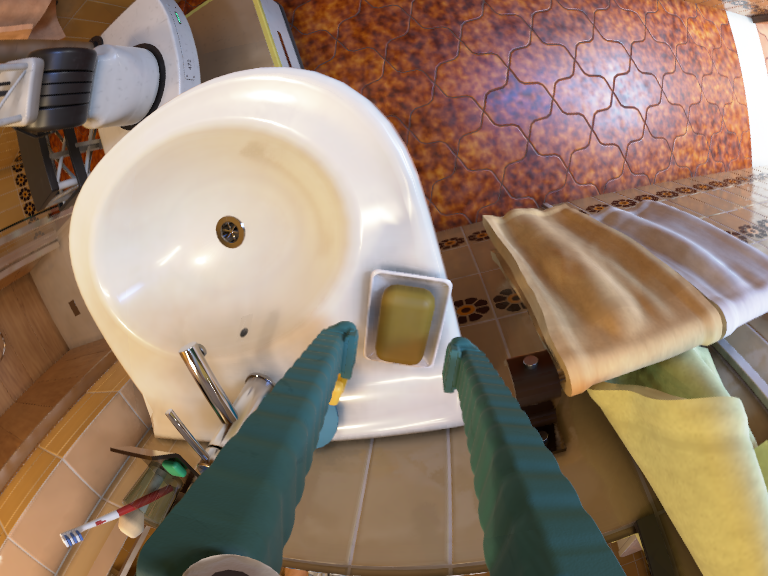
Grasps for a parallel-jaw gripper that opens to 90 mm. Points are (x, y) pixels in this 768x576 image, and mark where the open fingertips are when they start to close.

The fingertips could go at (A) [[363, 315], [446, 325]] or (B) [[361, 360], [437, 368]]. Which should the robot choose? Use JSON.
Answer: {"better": "A", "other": "slips"}

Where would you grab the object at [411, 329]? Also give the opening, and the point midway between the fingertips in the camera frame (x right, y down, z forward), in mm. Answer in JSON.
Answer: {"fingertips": [[363, 313], [446, 326]], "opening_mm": 90, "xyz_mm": [23, 34, 349]}

